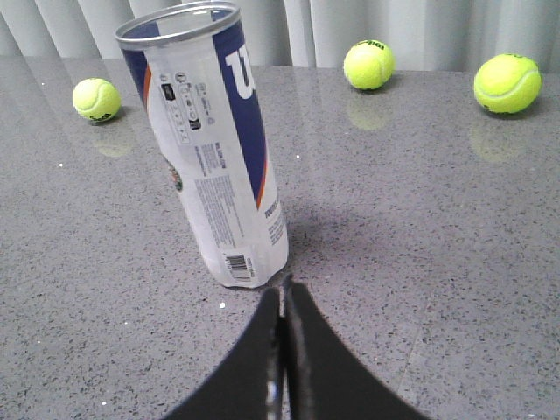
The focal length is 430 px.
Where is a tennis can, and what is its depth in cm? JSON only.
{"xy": [185, 54], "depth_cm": 23.2}
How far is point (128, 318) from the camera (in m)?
0.354
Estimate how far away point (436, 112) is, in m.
0.538
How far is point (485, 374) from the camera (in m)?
0.271
